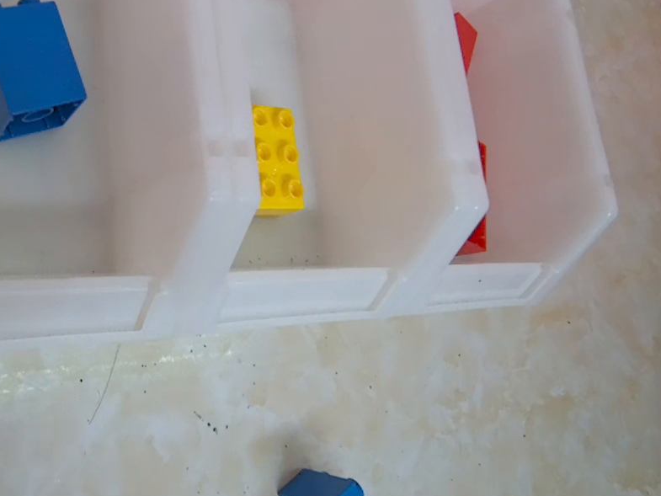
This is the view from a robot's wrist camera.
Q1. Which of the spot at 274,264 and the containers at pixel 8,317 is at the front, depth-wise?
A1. The containers at pixel 8,317

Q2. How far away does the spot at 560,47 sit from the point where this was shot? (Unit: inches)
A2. About 14.0 inches

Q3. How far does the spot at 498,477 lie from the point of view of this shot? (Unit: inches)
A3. About 15.0 inches

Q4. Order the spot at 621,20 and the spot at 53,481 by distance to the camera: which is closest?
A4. The spot at 53,481

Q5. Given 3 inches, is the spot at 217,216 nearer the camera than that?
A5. No

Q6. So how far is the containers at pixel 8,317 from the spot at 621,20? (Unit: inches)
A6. About 24.3 inches

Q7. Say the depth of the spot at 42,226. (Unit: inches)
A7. About 8.2 inches

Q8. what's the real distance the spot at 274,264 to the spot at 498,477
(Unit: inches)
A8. About 7.4 inches

